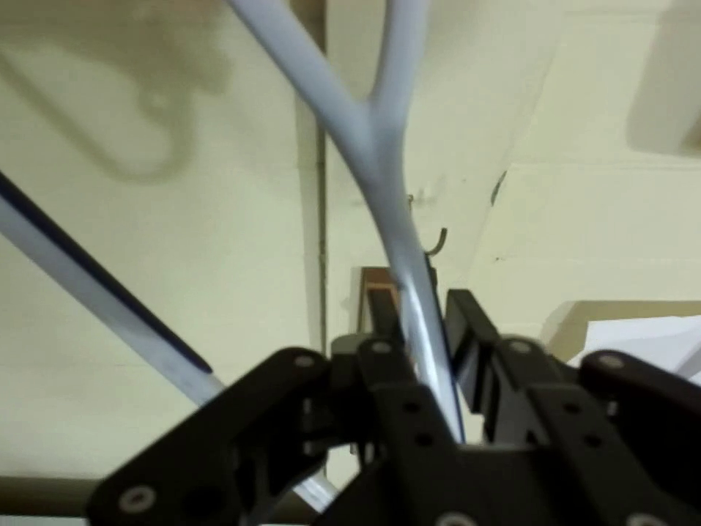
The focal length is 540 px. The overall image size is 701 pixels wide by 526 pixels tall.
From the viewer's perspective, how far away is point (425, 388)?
0.103 metres

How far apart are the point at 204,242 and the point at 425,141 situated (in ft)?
0.537

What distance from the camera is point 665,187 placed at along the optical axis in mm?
309

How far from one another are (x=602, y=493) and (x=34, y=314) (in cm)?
44.4

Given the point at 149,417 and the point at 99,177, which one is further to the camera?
the point at 149,417

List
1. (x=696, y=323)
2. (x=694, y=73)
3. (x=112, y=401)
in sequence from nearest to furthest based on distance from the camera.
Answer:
1. (x=694, y=73)
2. (x=696, y=323)
3. (x=112, y=401)

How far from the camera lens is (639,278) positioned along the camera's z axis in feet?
1.236

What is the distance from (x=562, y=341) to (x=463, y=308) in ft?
1.062

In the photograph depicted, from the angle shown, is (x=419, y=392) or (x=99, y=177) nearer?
(x=419, y=392)

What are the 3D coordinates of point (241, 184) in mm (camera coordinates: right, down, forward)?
(-62, -44, 303)

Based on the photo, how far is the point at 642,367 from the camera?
12.2 cm

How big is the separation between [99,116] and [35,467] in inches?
26.46

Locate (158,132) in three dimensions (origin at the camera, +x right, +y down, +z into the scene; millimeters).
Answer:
(-99, -68, 272)

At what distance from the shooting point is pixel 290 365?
0.116 meters

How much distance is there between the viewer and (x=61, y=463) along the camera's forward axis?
0.719 metres

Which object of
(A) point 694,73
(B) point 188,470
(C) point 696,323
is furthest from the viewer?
(C) point 696,323

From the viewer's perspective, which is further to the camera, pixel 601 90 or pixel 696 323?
pixel 696 323

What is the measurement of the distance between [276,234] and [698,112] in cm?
23.1

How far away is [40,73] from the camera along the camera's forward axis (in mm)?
246

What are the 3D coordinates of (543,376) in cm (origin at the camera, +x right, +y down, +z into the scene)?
(4.1, 2.4, 11.7)

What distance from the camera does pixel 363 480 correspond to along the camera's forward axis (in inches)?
3.48

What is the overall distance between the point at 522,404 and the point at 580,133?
8.36 inches

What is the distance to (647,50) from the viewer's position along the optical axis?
243mm
